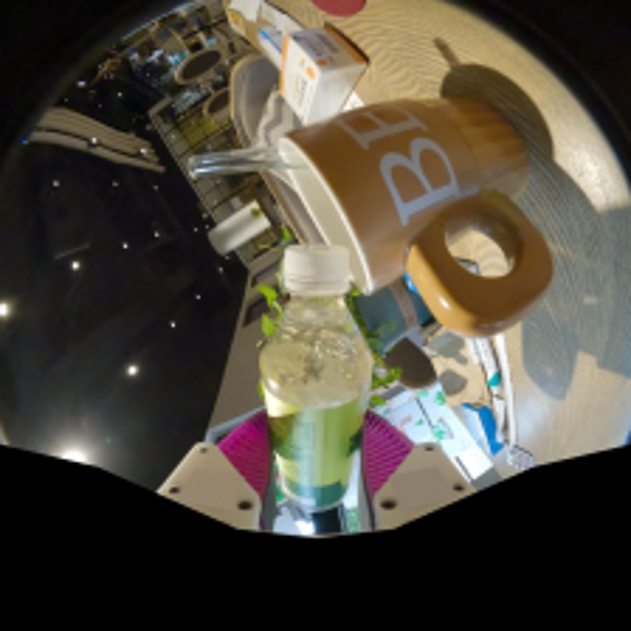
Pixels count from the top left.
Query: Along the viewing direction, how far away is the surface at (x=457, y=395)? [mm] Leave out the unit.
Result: 330
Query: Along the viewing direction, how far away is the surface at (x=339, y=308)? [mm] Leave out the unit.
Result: 106
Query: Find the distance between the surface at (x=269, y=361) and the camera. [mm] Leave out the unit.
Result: 108
